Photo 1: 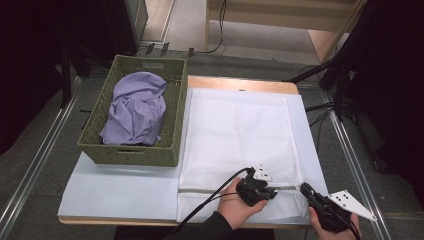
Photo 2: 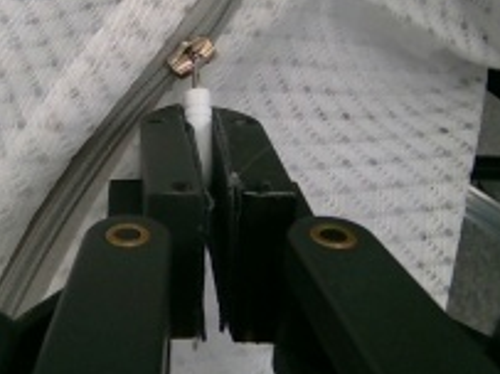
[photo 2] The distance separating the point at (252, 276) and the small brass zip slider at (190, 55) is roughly 5.1 cm.
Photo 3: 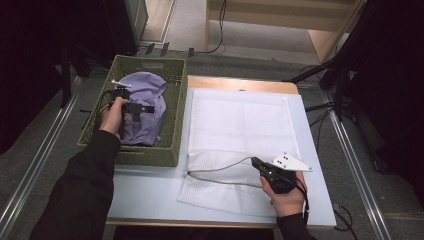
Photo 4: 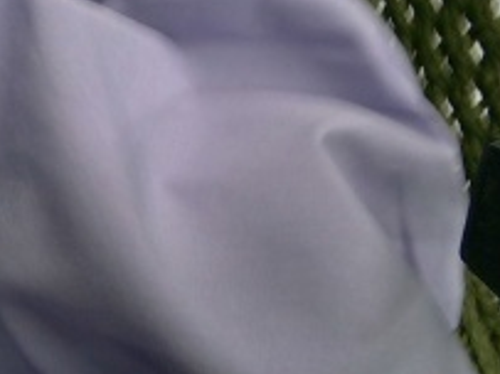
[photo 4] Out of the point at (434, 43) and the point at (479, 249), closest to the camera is the point at (479, 249).
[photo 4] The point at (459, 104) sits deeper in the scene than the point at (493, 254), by 10.1 cm.
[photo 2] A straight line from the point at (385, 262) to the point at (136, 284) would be 3.0 cm long.
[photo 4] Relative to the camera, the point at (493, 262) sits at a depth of 9.6 cm.
